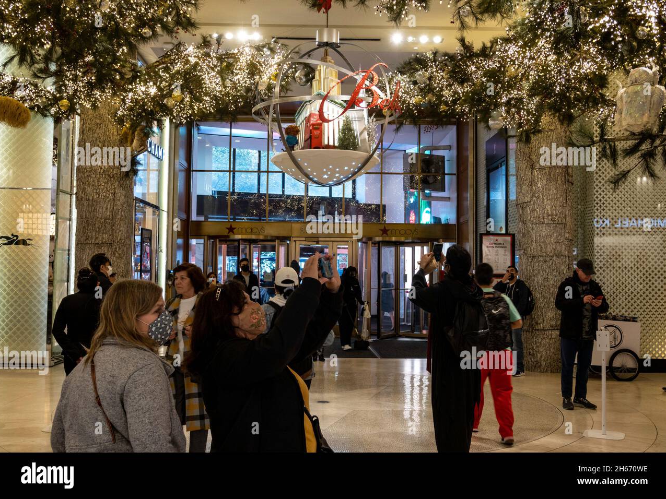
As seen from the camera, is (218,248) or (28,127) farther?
(218,248)

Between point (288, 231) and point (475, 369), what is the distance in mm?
10969

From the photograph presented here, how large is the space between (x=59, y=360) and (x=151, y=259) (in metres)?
3.24

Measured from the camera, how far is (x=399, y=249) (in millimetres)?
14004

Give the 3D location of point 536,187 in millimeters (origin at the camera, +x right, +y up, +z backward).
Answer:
(3027, 930, -8626)

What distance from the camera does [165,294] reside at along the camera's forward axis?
1200 centimetres

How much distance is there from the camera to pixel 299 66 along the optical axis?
4270mm

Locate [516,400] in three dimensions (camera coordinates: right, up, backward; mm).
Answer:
(2086, -1715, -6570)

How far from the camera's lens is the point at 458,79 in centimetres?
748

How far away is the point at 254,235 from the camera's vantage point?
14.1 metres

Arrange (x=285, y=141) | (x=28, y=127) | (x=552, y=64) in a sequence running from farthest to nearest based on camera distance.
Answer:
(x=28, y=127), (x=552, y=64), (x=285, y=141)

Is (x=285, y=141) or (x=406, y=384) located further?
(x=406, y=384)

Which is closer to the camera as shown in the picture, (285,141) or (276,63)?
(285,141)

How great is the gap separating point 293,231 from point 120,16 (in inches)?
370

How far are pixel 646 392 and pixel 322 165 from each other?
6220 millimetres

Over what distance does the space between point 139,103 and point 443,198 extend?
905 cm

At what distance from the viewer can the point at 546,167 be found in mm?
8571

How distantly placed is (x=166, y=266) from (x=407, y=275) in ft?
18.4

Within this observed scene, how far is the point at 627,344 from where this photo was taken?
782 cm

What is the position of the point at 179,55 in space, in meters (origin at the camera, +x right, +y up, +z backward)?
(-1.92, 2.44, -7.27)

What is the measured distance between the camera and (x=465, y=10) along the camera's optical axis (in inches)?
186

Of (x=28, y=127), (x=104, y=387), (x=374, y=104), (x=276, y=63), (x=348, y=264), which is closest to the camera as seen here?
(x=104, y=387)

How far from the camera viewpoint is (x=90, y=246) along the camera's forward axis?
24.0 ft
